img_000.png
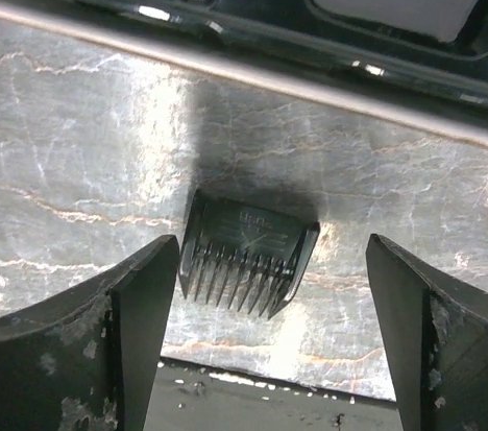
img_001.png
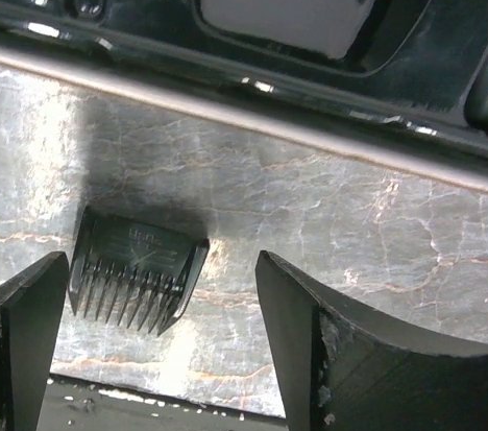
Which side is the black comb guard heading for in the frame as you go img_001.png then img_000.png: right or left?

right

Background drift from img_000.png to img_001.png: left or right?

left

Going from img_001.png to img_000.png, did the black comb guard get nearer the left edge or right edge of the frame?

right edge

